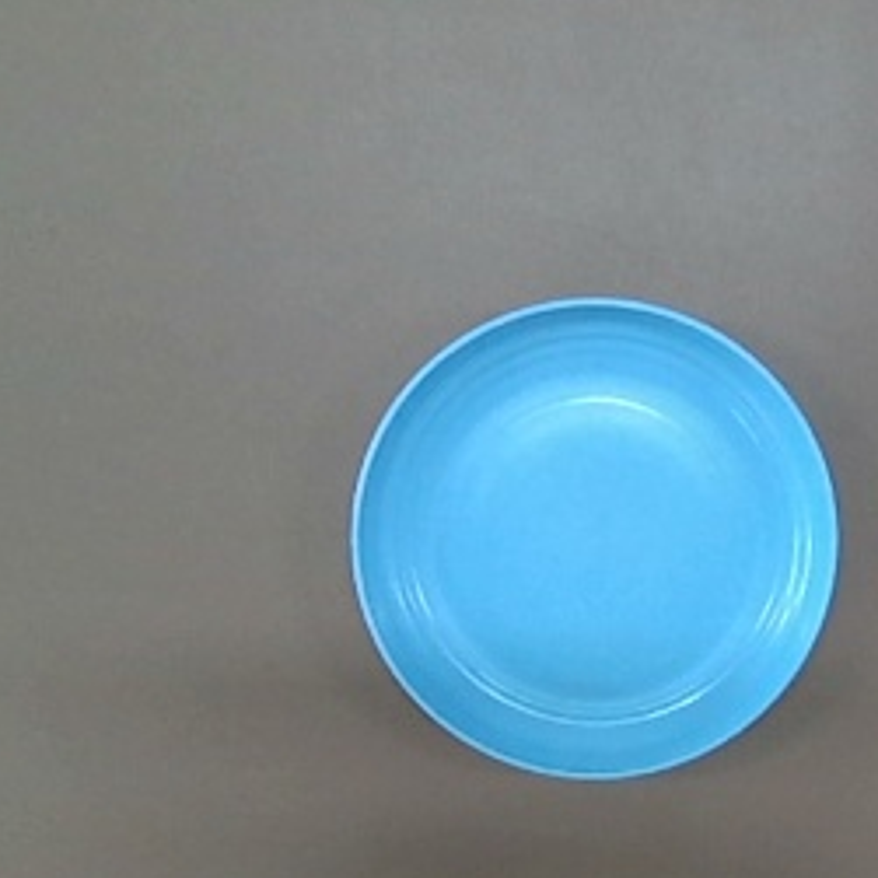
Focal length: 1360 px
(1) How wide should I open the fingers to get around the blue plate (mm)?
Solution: approximately 196 mm
